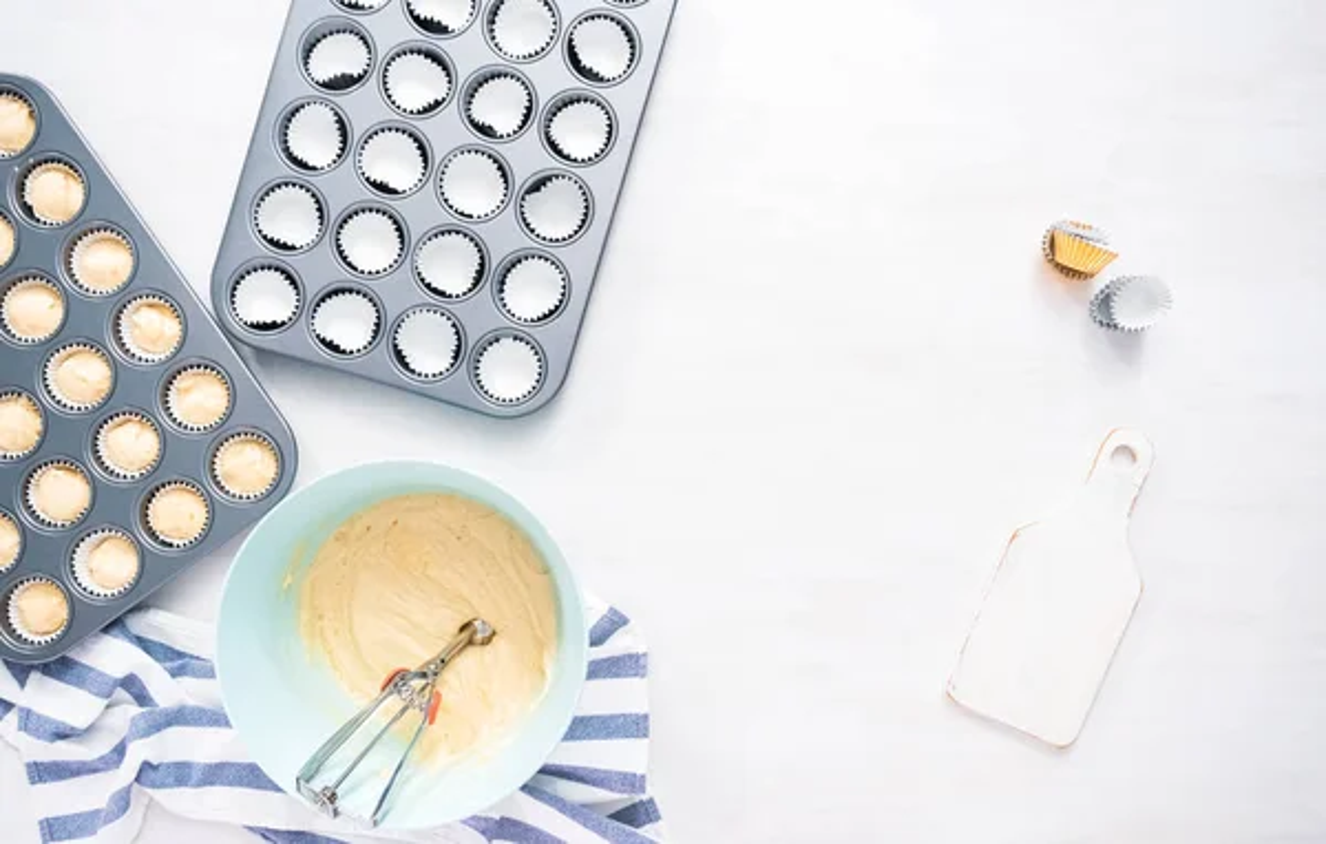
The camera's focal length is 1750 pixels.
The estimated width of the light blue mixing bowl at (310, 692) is 22.4 centimeters.
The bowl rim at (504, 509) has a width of 22.1 centimeters.
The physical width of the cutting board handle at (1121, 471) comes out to 3.8 centimeters.
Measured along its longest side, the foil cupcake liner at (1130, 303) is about 5.6 centimeters.
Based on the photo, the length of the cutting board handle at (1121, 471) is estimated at 5.6 centimeters.
